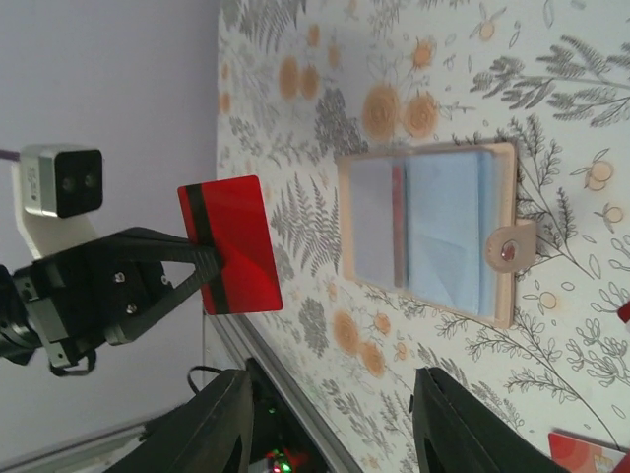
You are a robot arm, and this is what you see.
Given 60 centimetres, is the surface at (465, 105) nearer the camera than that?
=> Yes.
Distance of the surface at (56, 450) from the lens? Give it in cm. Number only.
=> 73.5
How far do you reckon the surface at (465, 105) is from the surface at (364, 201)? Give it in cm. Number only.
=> 10.5
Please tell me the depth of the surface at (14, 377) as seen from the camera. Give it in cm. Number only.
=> 65.3
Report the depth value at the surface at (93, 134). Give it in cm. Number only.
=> 57.7
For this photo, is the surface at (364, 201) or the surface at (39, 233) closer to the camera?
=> surface at (39, 233)
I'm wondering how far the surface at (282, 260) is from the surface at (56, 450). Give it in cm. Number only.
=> 59.0
